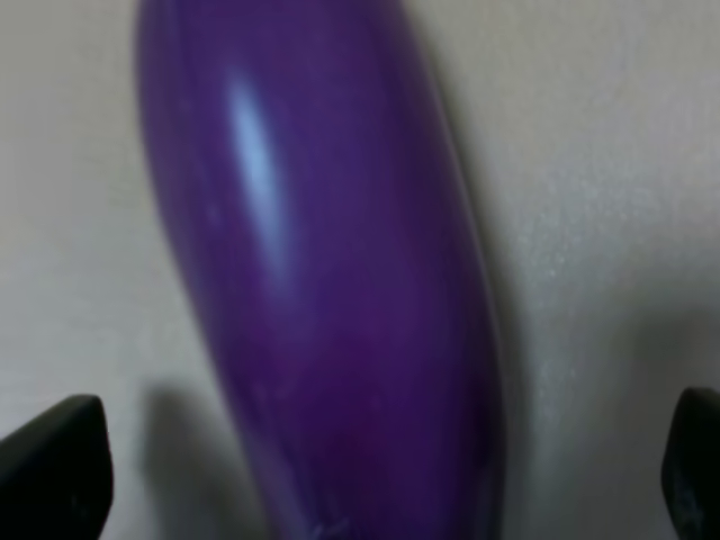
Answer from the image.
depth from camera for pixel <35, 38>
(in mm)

123

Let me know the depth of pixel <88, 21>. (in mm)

123

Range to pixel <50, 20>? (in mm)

122

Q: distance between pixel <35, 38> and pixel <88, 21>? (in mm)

10

